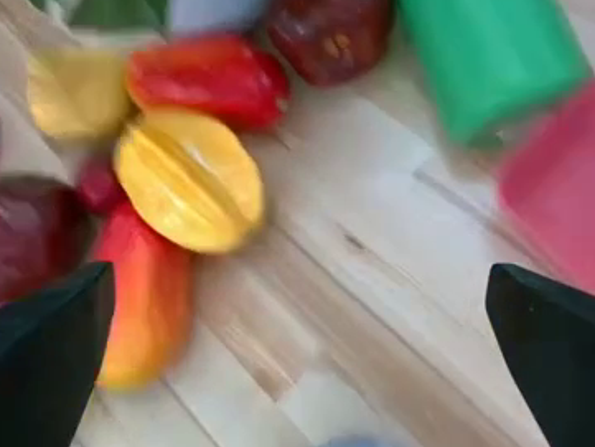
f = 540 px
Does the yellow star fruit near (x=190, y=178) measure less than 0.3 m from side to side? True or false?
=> True.
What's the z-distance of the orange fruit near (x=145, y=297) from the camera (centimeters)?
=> I'd say 31.3 cm.
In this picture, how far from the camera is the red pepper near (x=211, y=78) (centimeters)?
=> It's about 32.8 cm away.
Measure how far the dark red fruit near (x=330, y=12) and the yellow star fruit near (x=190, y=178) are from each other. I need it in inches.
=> Around 4.8 in.
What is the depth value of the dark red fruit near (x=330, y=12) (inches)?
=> 11.7 in.
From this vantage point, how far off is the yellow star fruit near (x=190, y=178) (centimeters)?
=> Maybe 30.7 cm.
